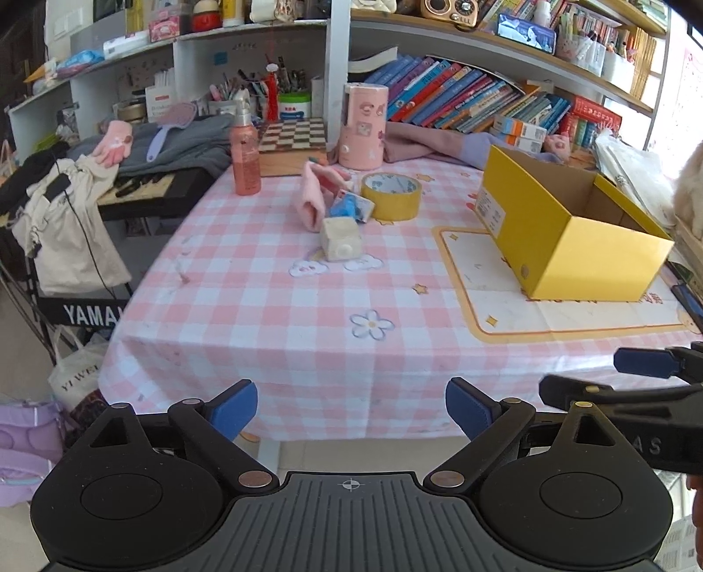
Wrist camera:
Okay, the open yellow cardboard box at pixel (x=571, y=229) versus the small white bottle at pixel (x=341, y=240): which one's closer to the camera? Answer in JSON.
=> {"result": "open yellow cardboard box"}
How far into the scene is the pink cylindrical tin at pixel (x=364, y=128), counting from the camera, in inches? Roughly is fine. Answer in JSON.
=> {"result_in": 21}
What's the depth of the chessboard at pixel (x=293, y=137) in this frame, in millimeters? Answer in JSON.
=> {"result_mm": 581}
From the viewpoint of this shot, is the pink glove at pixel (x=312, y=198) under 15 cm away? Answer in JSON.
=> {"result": false}
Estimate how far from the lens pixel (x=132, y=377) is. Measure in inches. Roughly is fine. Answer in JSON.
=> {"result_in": 12}
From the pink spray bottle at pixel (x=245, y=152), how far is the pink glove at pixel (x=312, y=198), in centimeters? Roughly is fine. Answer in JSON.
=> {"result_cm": 16}
